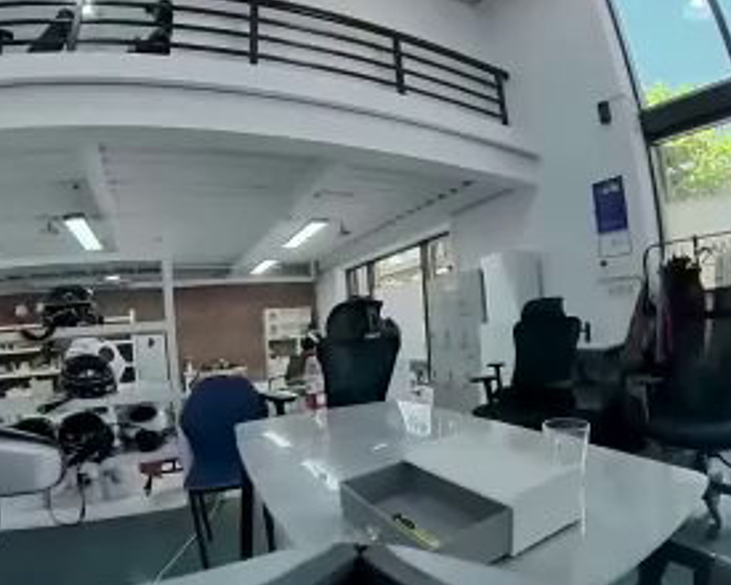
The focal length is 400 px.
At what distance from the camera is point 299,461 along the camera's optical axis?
843mm

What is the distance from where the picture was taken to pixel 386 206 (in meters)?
5.229

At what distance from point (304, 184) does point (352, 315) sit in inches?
100.03

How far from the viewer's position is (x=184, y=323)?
211.72 inches

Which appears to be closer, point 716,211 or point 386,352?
point 386,352

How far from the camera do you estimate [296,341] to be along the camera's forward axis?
584.6 centimetres

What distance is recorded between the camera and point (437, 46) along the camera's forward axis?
12.046 feet

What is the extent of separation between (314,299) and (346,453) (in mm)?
5228

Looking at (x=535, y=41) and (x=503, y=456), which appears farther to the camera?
(x=535, y=41)

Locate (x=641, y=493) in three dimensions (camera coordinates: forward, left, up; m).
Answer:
(0.510, -0.443, -0.307)

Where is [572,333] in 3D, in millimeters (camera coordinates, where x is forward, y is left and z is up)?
(2411, -1341, -242)

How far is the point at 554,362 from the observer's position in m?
2.503

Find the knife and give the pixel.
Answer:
(413, 533)

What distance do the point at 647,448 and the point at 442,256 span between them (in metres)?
3.488

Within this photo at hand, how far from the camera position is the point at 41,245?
179.59 inches

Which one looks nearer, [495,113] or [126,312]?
[495,113]

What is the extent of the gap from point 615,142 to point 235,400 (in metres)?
3.553

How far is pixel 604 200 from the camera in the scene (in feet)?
10.448
